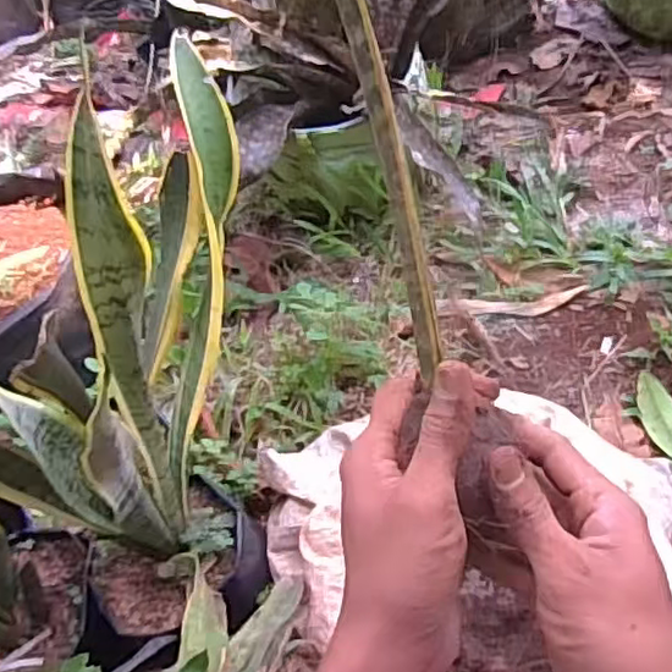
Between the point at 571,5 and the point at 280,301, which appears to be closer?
the point at 280,301

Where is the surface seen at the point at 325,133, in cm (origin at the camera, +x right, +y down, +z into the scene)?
(-1.2, -28.3, 101.7)

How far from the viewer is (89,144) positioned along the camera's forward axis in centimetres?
45.2

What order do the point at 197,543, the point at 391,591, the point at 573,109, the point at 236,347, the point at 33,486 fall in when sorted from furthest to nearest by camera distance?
1. the point at 573,109
2. the point at 236,347
3. the point at 197,543
4. the point at 33,486
5. the point at 391,591

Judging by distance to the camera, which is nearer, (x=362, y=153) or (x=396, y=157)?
(x=396, y=157)

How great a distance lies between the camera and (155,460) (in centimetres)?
65.7

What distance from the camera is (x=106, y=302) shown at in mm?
521

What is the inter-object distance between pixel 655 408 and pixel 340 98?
1.972 ft

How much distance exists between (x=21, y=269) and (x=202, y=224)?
465 millimetres

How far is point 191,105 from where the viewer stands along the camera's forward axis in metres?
0.604

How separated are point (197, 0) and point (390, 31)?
271 millimetres

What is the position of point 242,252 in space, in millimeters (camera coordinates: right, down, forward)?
(-138, -132, 1149)

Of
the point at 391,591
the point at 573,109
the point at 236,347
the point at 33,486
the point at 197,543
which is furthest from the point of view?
the point at 573,109

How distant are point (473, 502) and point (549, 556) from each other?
0.037 meters

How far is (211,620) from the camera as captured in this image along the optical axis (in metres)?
0.652

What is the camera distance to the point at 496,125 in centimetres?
126.2

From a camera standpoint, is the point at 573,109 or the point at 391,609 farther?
the point at 573,109

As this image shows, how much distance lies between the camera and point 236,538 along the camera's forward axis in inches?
28.20

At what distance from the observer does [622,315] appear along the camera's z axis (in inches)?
39.32

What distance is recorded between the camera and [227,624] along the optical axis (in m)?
0.656

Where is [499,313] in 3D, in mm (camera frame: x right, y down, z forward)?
(231, -34, 1021)

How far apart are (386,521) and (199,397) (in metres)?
0.406

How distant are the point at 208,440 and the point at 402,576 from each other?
65.6cm
